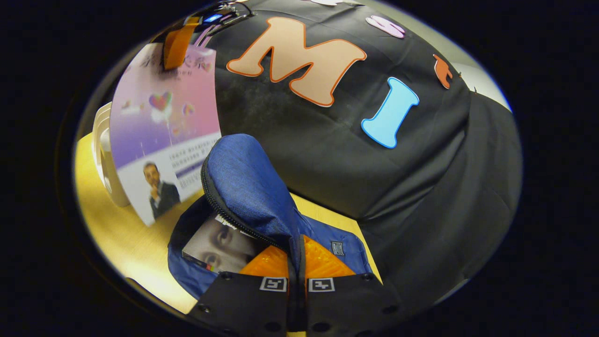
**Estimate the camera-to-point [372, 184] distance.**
53.8 centimeters.

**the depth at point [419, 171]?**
It's about 51.6 centimeters away.

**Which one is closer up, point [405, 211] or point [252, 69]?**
It looks like point [252, 69] is nearer.

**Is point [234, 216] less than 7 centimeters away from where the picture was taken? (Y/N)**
N

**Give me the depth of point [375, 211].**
60.5 centimeters.

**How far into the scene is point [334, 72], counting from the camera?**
Approximately 35.5 centimeters.

